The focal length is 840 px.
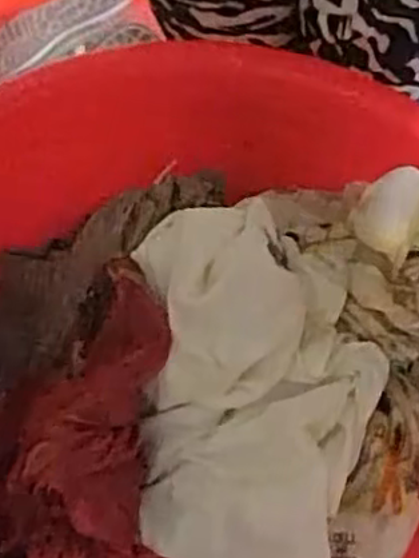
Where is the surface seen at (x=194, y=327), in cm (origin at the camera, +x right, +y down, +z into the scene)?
(-1.0, 3.3, 57.1)

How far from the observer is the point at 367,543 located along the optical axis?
556mm

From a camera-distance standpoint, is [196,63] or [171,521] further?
[196,63]

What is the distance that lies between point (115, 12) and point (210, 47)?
66.9cm

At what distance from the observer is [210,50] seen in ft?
2.39

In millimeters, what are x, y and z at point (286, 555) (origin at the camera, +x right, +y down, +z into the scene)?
(50, 183, 545)

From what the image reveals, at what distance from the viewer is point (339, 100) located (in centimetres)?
70.1

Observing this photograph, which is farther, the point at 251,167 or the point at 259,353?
the point at 251,167

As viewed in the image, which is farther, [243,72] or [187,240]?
[243,72]

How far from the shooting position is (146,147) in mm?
739

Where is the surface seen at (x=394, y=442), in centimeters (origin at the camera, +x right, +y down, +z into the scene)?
(12.7, 11.2, 56.7)

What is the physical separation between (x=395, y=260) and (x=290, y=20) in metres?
0.28

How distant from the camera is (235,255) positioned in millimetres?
581

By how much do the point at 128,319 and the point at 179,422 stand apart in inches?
3.17

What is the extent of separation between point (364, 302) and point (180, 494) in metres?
0.19

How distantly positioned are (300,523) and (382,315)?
159 millimetres

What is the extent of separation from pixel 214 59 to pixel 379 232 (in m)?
0.23

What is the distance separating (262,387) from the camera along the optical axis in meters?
0.57

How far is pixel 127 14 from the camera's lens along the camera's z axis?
1.34 meters

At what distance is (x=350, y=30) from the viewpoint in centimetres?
67.7

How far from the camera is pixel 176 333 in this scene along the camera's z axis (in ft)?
1.88
